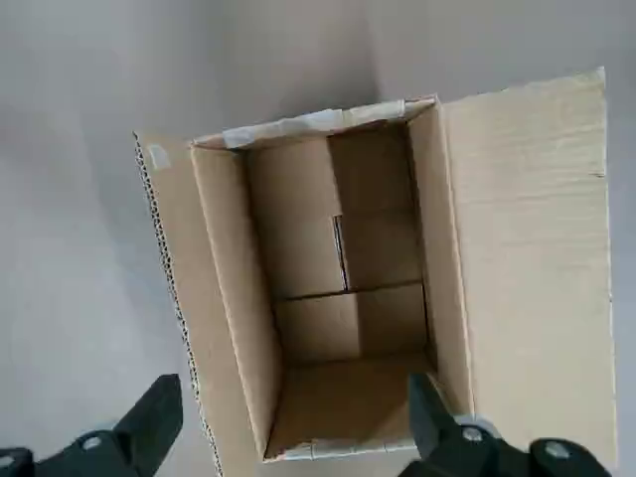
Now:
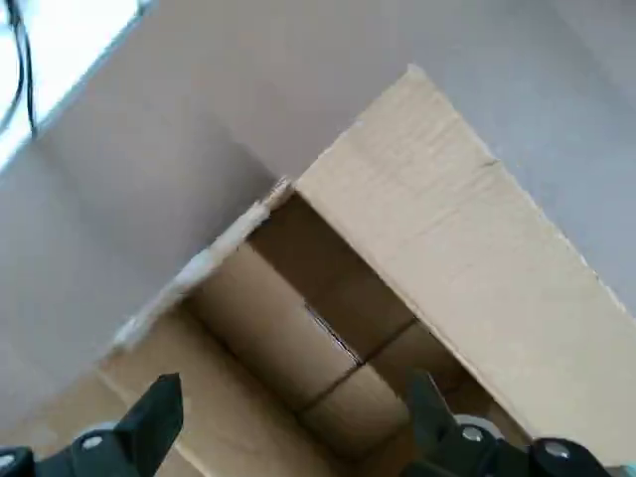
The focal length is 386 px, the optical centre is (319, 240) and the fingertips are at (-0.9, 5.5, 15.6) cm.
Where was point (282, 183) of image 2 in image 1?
[430, 98]
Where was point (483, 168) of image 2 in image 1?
[590, 176]
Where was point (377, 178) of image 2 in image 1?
[512, 137]
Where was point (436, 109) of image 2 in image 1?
[592, 113]
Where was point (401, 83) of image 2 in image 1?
[582, 78]
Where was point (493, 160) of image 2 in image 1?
[602, 175]
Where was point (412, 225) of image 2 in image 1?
[509, 190]
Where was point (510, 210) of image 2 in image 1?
[587, 219]
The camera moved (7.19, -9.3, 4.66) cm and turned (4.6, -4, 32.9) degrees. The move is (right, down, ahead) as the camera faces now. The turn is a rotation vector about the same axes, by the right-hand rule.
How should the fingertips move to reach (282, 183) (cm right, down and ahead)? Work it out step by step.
Match in image 1: (430, 98)
Lens distortion: small
Without the rotation = (430, 98) rotated by (-4.6, 4, -32.9) degrees = (369, 85)
Disparity in y = 85 - 183 = -98 px
Pixels from centre = 85 - 240 = -155 px
Depth = (focal length * move down - pixels from centre * move ahead) / disparity = (386 * (-9.3) - (-155) * 4.66) / (-98) = (-3589.8 - (-722.3)) / (-98) = -2867.5 / (-98) = 29.3 cm
Right of the camera = (x - centre x) * depth / focal length = (282 - 319) * 29.3 / 386 = -2.8 cm
Down from the camera = (y - centre y) * depth / focal length = (183 - 240) * 29.3 / 386 = -4.3 cm
From the fingertips = (right, down, depth) - fingertips = (-2.8, -4.3, 29.3) - (-0.9, 5.5, 15.6) = (-1.9, -9.8, 13.7) cm
Between the fingers? no
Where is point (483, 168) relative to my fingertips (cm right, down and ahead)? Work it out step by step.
Match in image 1: (590, 176)
Lens distortion: small
Without the rotation = (590, 176) rotated by (-4.6, 4, -32.9) degrees = (550, 57)
Disparity in y = 57 - 168 = -111 px
Pixels from centre = 57 - 240 = -183 px
Depth = (focal length * move down - pixels from centre * move ahead) / disparity = (386 * (-9.3) - (-183) * 4.66) / (-111) = (-3589.8 - (-852.78)) / (-111) = -2737.02 / (-111) = 24.7 cm
Right of the camera = (x - centre x) * depth / focal length = (483 - 319) * 24.7 / 386 = 10.5 cm
Down from the camera = (y - centre y) * depth / focal length = (168 - 240) * 24.7 / 386 = -4.6 cm
From the fingertips = (right, down, depth) - fingertips = (10.5, -4.6, 24.7) - (-0.9, 5.5, 15.6) = (11.4, -10.1, 9.1) cm
Between the fingers? no
